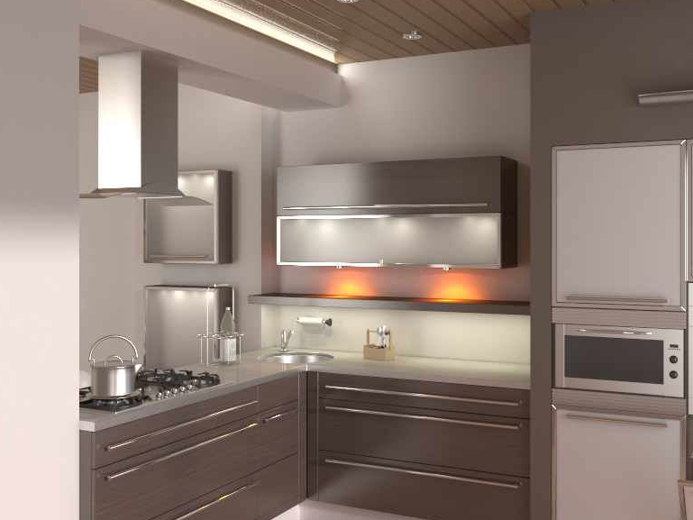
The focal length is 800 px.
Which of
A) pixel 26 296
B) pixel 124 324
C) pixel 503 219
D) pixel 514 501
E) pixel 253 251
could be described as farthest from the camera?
pixel 124 324

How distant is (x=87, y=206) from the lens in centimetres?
599

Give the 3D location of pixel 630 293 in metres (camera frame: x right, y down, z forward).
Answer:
(1.30, 0.15, 3.64)

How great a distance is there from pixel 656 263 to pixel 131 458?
242 cm

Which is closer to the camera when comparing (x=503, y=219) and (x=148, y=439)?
(x=148, y=439)

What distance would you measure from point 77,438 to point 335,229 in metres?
2.03

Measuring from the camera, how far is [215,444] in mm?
3752

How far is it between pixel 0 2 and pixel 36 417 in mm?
1471

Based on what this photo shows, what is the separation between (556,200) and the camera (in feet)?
12.4

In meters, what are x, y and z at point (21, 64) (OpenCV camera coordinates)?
(-1.15, -0.69, 2.84)

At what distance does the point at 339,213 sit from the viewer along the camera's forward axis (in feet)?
15.2

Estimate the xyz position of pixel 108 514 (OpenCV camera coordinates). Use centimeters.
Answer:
(-92, 99, 315)

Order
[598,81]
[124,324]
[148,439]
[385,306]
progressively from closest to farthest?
[148,439]
[598,81]
[385,306]
[124,324]

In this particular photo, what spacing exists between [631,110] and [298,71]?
185 cm

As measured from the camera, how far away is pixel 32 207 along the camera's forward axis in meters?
2.90

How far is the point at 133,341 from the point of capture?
19.0 feet

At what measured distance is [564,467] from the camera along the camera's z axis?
150 inches

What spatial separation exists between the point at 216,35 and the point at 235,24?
8.8 inches

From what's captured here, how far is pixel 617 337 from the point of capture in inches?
144

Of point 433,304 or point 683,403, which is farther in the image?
point 433,304

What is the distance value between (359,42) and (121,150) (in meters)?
1.56

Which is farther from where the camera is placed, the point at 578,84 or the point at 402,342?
the point at 402,342

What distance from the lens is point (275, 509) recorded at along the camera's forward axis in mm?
4214
